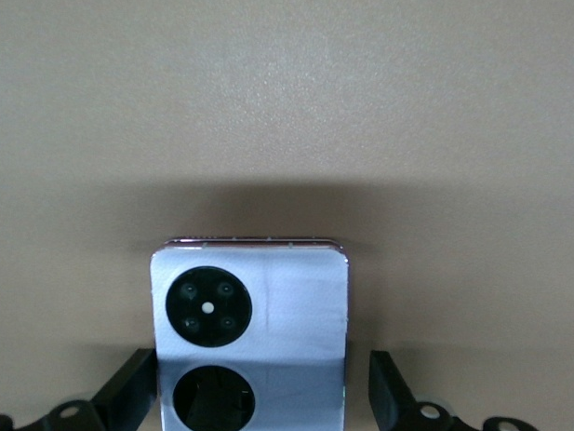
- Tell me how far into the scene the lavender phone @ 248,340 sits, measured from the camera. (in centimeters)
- Close to 13.5 cm.
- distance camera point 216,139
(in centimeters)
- Roughly 13.7 cm from the viewpoint.
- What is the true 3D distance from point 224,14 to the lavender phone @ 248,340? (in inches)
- Estimated: 4.7 in.
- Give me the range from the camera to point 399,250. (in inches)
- Estimated at 5.7 in.
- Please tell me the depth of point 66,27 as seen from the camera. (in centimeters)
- Close to 13.1 cm.
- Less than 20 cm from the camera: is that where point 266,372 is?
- Yes.
